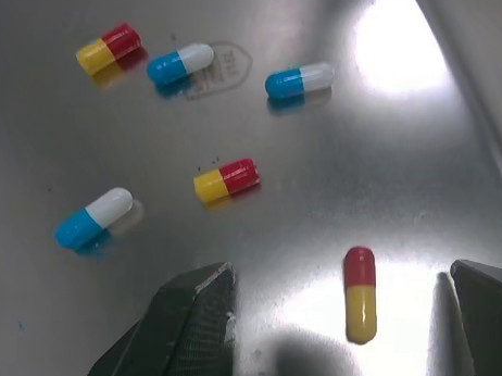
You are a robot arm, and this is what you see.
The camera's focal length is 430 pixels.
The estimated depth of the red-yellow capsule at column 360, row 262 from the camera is 10.6 centimetres.
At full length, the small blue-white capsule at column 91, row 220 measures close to 2.1 centimetres.
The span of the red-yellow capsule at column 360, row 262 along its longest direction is 2.3 centimetres.
